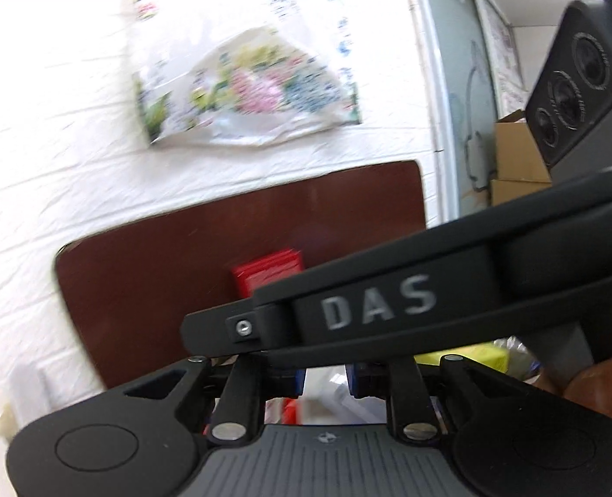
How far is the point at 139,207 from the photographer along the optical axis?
41.1cm

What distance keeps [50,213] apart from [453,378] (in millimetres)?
437

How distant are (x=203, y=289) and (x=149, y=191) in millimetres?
171

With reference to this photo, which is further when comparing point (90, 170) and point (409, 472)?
point (90, 170)

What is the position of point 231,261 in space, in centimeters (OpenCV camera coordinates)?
(-12.3, 2.0, 52.5)

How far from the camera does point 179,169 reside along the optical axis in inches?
17.68

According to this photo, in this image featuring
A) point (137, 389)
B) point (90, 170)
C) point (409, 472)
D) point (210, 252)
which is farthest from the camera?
point (210, 252)

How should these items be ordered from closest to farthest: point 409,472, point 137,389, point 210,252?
1. point 409,472
2. point 137,389
3. point 210,252

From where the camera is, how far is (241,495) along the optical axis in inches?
1.54

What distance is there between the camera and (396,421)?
5.8 cm

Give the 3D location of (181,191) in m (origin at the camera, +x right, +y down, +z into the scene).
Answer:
(-0.185, -0.086, 0.454)

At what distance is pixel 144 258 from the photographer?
41.2 cm

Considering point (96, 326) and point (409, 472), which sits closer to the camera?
point (409, 472)

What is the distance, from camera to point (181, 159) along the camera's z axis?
44.6 centimetres

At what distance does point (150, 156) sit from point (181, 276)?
0.18 metres

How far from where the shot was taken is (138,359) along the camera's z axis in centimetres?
39.1

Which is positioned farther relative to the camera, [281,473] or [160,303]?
[160,303]

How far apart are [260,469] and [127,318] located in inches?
16.33

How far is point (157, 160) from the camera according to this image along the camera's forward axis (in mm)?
416

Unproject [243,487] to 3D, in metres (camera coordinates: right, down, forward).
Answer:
(-0.011, 0.038, 0.041)

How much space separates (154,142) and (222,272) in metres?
0.23

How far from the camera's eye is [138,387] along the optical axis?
0.245ft

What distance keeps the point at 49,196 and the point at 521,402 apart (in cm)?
46.0
